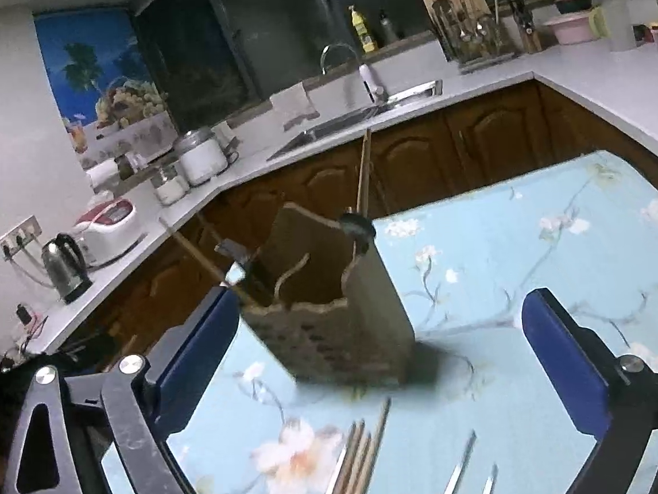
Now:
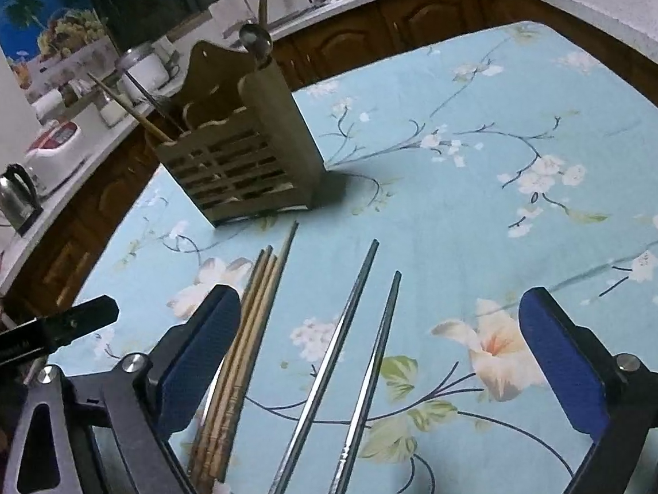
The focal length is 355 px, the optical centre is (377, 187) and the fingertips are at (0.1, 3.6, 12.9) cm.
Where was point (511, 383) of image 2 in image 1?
out of view
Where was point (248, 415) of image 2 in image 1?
out of view
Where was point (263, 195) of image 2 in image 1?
[355, 370]
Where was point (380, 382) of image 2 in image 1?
out of view
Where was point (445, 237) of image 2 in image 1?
[540, 434]
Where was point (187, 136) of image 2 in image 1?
[279, 312]
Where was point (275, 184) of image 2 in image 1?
[368, 362]
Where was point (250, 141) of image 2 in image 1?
[347, 328]
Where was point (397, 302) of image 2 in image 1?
out of view
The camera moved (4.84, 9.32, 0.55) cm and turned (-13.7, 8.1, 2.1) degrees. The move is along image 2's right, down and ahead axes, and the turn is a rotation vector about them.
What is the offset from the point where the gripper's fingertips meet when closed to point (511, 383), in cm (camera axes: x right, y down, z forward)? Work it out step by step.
Same point in image 1: out of view, so can't triangulate
Depth by eye: about 15.2 cm
Right of the camera: about 6.9 cm
Down from the camera: about 10.0 cm
Offset = (right, down, depth) - fingertips = (6.9, 10.0, 15.2) - (0.1, 3.6, 12.9) = (6.8, 6.4, 2.3) cm
Between the fingers? no
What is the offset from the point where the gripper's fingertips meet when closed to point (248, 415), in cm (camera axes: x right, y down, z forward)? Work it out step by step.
Same point in image 1: out of view, so can't triangulate
Depth by eye: about 18.4 cm
Right of the camera: about -8.4 cm
Down from the camera: about 14.8 cm
Offset = (right, down, depth) - fingertips = (-8.4, 14.8, 18.4) - (0.1, 3.6, 12.9) = (-8.5, 11.2, 5.5) cm
Between the fingers? no
